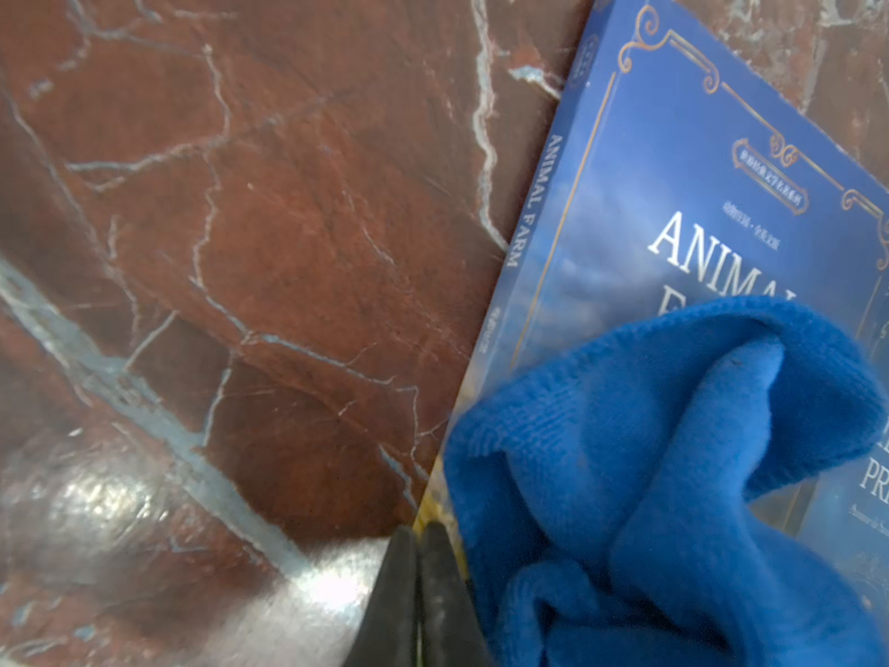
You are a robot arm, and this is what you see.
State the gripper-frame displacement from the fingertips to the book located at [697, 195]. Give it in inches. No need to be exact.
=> 3 in to the right; 3 in up; 2 in forward
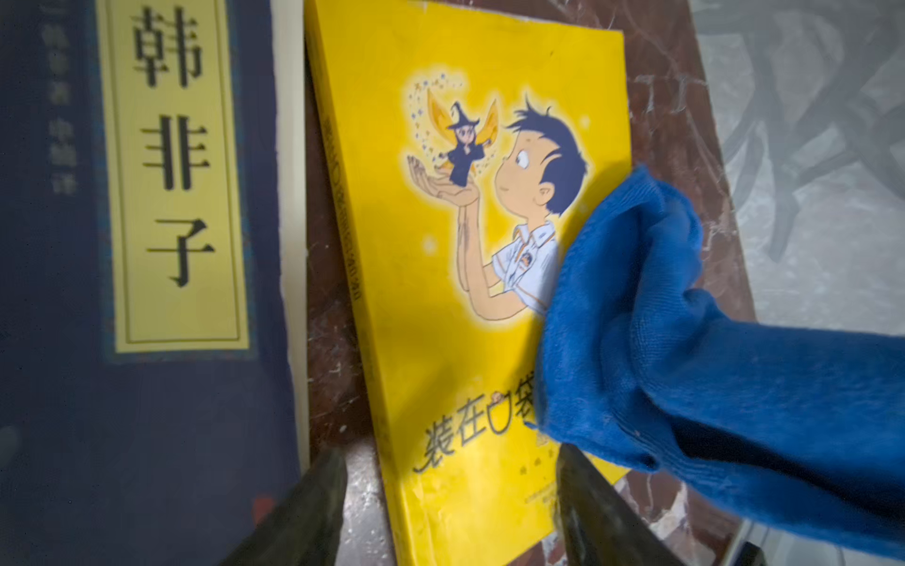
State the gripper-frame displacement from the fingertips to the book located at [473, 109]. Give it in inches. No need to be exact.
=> 0 in to the right; 3 in up; 3 in forward
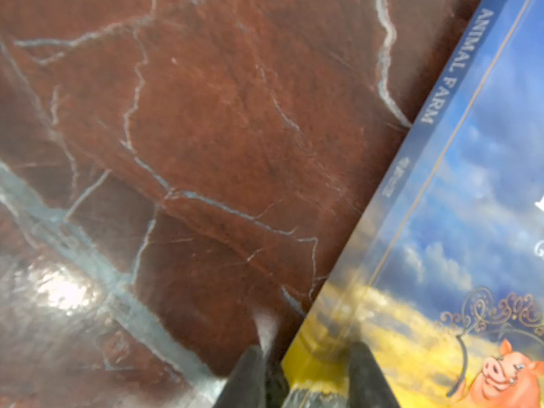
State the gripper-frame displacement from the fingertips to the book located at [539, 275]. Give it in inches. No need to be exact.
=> 3 in to the right; 0 in up; 1 in forward
